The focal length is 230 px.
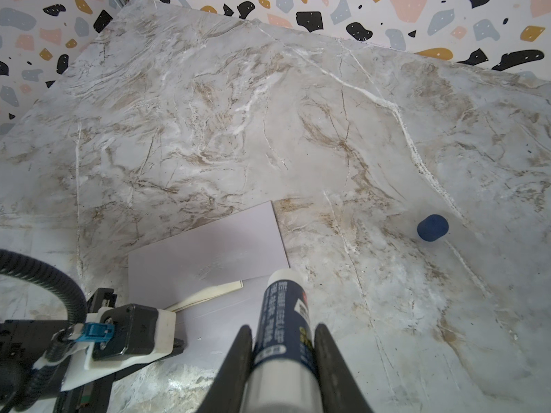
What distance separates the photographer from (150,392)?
11.03 inches

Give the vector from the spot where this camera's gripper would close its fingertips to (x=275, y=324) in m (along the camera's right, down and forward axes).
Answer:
(-0.002, -0.005, 0.000)

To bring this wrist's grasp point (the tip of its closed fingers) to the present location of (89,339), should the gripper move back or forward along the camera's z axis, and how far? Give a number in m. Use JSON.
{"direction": "forward", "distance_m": 0.067}

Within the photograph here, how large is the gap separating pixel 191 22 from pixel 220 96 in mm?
235

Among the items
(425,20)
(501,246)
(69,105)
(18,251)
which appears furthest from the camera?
(69,105)

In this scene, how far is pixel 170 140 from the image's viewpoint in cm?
41.1

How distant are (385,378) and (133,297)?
0.33m

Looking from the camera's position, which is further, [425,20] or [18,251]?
[18,251]

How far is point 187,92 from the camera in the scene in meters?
0.45

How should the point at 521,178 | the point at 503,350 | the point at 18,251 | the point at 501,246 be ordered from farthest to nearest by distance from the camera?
the point at 18,251
the point at 521,178
the point at 501,246
the point at 503,350

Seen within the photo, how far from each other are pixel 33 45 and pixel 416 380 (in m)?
0.90

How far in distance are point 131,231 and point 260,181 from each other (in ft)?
0.68

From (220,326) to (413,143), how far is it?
35.0 cm

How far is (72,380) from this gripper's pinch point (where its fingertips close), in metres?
0.20

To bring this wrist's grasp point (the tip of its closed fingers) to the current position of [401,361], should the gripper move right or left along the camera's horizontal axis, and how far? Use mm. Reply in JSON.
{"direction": "right", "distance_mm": 132}

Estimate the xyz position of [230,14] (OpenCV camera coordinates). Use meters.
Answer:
(-0.102, -0.409, 0.528)

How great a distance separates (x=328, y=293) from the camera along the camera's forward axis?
0.921 ft

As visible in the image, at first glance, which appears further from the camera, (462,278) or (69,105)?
(69,105)

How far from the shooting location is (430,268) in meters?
0.27

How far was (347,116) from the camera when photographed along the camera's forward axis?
363 mm

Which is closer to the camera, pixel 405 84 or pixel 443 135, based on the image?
pixel 443 135

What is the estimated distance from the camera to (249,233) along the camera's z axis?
0.33 m

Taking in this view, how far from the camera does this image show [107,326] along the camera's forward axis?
0.17 metres

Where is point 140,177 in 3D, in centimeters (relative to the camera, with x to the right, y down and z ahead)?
(-22.4, -4.5, 39.5)

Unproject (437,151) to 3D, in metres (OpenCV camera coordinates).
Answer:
(0.227, -0.072, 0.317)

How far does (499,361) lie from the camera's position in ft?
0.75

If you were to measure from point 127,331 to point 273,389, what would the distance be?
152 mm
